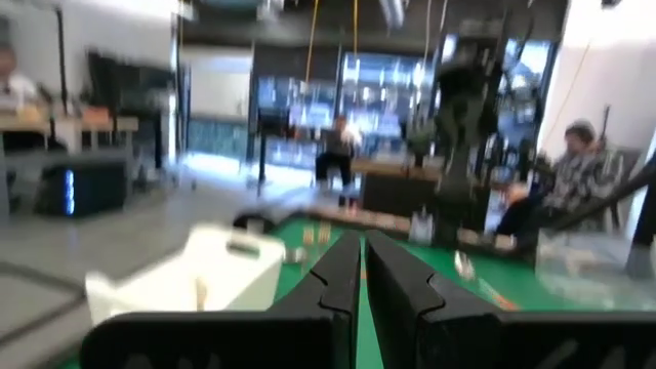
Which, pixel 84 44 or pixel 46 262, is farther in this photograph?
pixel 84 44

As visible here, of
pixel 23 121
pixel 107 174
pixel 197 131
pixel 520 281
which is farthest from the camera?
pixel 197 131

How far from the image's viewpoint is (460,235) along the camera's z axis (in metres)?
0.750

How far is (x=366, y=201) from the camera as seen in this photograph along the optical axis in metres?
2.085

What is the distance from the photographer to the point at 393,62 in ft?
14.921

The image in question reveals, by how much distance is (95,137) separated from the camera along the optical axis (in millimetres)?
3413

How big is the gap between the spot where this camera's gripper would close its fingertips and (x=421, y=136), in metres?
0.418

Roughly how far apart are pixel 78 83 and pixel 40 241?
2055mm

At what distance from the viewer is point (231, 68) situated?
15.915 feet

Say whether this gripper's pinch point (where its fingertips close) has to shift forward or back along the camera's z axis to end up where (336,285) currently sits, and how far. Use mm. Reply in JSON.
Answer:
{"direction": "back", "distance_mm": 41}

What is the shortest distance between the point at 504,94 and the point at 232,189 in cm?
436.4

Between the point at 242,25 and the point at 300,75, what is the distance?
1.076m

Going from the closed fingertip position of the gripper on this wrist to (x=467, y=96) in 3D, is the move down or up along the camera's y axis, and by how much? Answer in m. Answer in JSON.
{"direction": "up", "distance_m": 0.142}

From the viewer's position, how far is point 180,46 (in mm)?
4715

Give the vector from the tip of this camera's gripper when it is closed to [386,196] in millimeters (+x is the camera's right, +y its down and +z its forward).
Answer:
(330, 32, 1931)

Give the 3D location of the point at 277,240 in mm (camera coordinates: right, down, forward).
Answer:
(-113, 109, 693)

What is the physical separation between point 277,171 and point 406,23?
2736 mm

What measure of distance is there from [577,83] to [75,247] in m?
5.502

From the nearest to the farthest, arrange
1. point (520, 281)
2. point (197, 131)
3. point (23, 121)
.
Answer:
point (520, 281) → point (23, 121) → point (197, 131)

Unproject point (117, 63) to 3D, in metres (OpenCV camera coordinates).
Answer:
(-2.382, -1.390, 3.662)

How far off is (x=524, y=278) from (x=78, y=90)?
4.141m

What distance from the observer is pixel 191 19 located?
464.8 centimetres

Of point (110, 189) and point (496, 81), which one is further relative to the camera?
point (110, 189)

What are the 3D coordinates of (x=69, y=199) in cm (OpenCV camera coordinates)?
(-229.2, 10.0, 287.3)

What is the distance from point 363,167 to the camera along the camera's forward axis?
6.846 feet

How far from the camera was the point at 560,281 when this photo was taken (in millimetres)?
580
